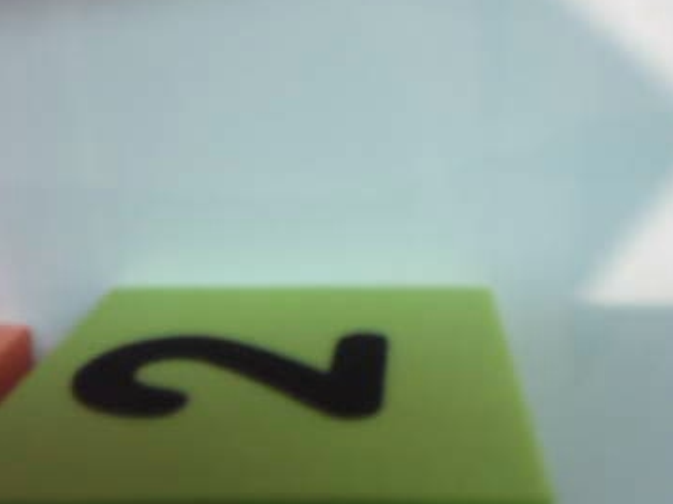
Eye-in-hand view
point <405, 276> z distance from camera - 11.2 cm
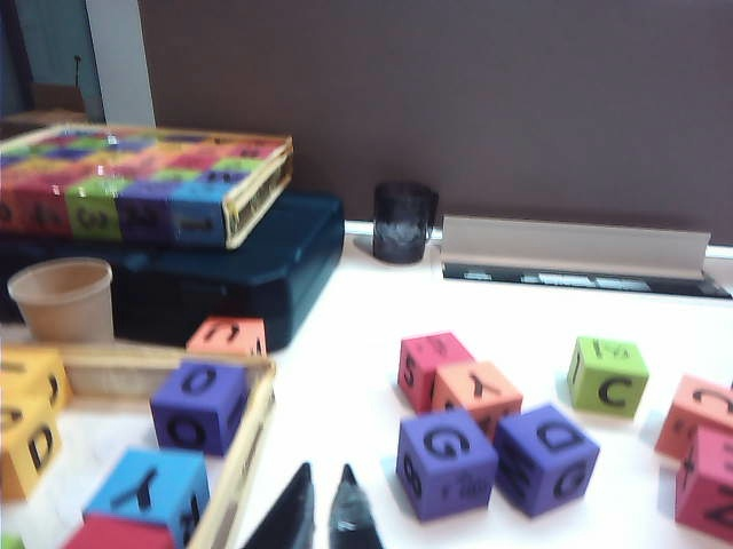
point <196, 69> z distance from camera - 69.6 cm
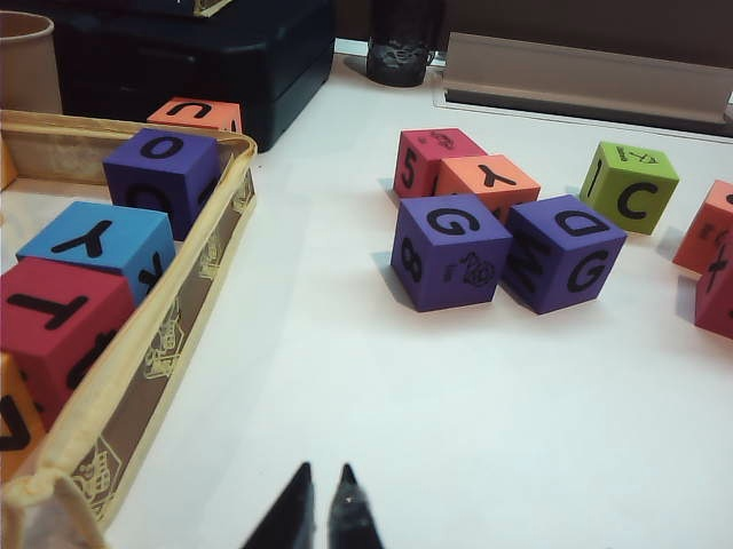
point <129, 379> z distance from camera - 19.5 cm
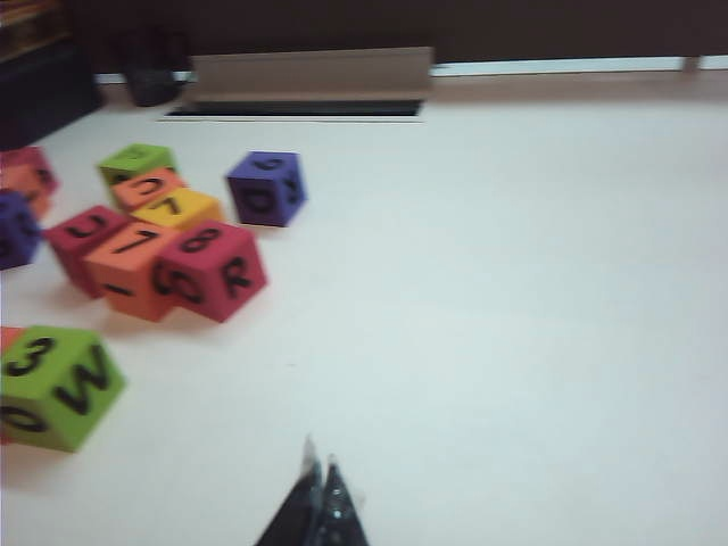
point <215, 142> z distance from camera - 64.4 cm
